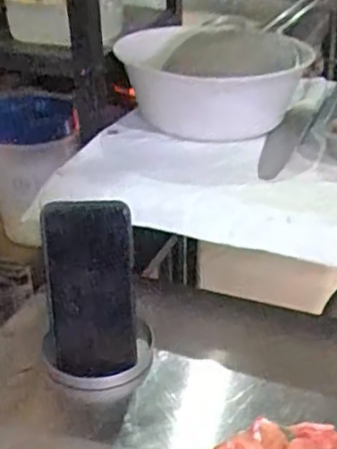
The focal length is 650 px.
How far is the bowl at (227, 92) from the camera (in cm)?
96.4
